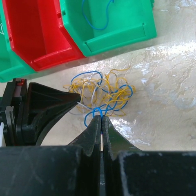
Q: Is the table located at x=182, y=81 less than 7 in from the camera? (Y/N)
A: N
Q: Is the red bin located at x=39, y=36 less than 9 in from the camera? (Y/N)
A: N
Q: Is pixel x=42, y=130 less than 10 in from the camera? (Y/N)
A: Y
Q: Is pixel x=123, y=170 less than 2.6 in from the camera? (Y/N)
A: Y
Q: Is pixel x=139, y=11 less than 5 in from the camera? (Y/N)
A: N
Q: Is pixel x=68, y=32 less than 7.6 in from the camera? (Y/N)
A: N
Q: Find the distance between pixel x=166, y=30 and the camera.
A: 10 in
